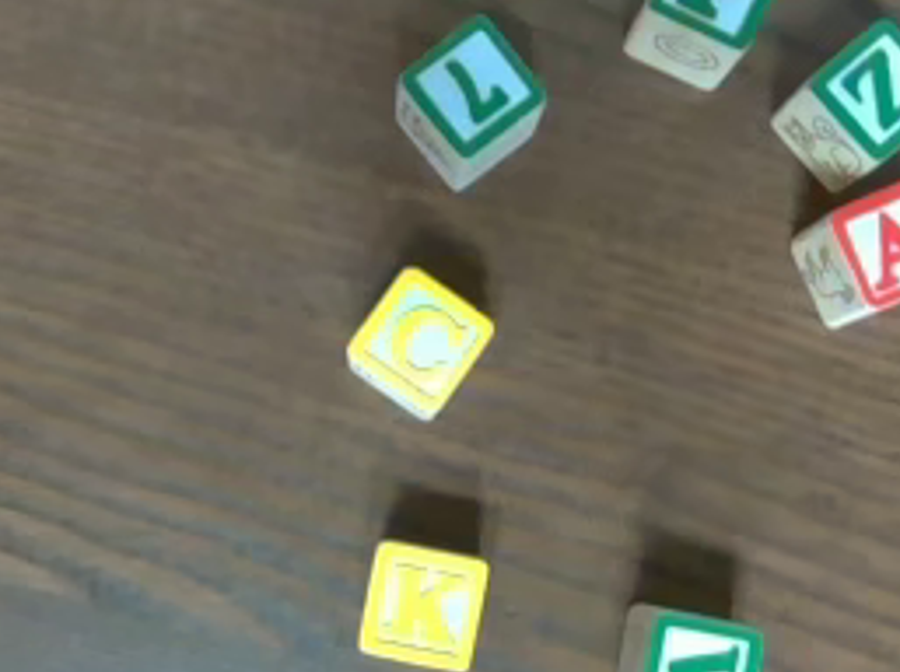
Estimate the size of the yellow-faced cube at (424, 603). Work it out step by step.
Real size ≈ 3.0 cm
Edge pixels: (412, 661), (435, 552)
Size in pixels = √((435 - 412)² + (661 - 552)²) = 111 px
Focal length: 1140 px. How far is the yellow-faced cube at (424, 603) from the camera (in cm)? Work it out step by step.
Depth = focal length · real size / size in pixels = 1140 · 3.0 / 111 = 30.8 cm
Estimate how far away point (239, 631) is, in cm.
33.3
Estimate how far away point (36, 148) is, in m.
0.336
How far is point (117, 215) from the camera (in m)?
0.336
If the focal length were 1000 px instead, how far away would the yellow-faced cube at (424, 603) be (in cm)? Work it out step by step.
Depth = focal length · real size / size in pixels = 1000 · 3.0 / 111 = 27.0 cm
